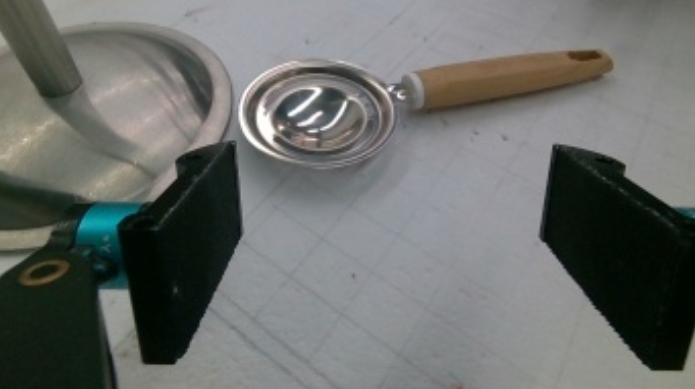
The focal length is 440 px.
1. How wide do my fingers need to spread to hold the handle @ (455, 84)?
1.9 centimeters.
